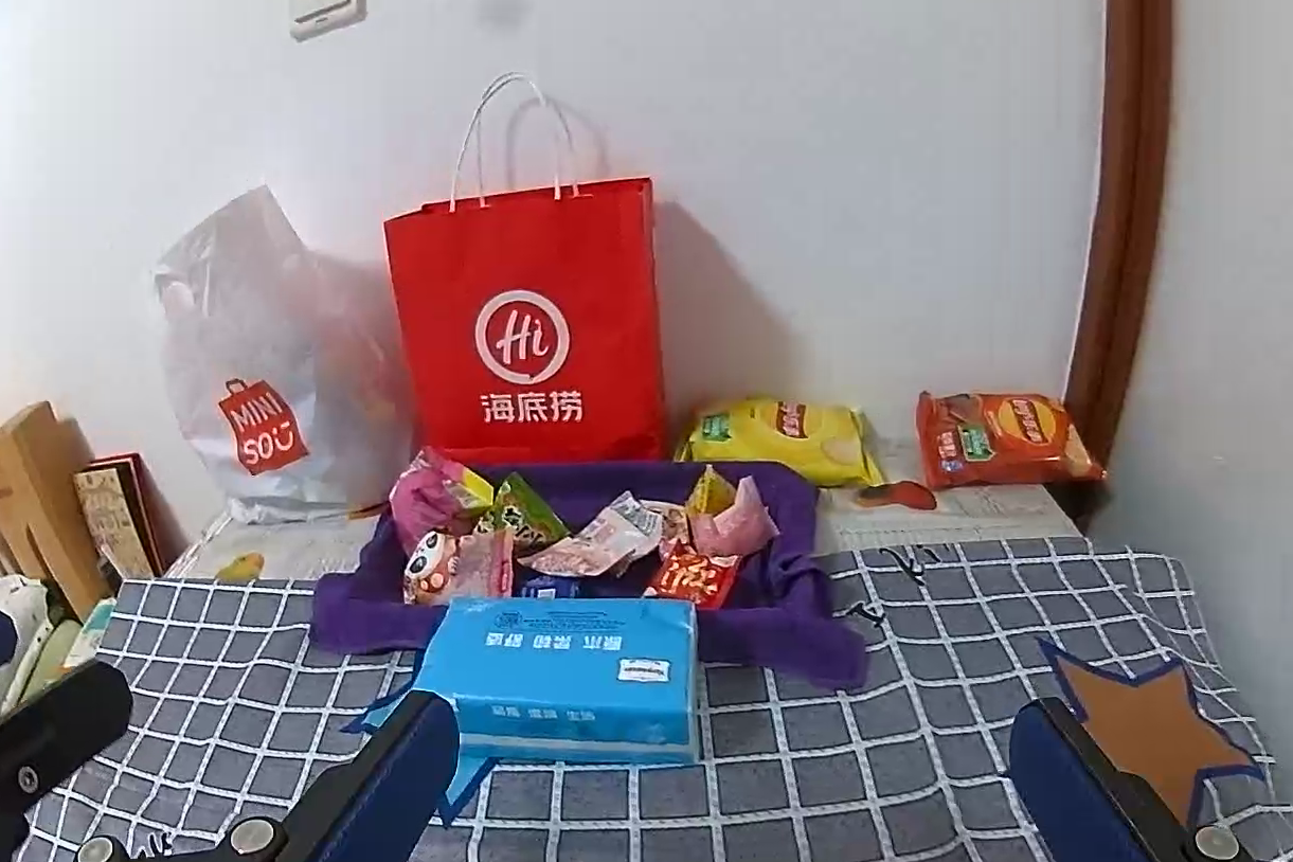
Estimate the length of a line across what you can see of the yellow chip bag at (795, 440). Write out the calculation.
Actual size ≈ 16.3 cm
Endpoints: (694, 423), (867, 452)
Size in the image = √((867 - 694)² + (452 - 423)²) = 175 px
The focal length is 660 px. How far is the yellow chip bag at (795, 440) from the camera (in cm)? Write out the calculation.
Distance = focal length · actual size / size in the image = 660 · 16.3 / 175 = 61.5 cm
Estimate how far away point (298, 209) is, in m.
0.511
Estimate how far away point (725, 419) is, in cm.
61.1
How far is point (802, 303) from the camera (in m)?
0.620
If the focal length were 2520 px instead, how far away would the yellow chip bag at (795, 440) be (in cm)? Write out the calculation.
Distance = focal length · actual size / size in the image = 2520 · 16.3 / 175 = 234.7 cm
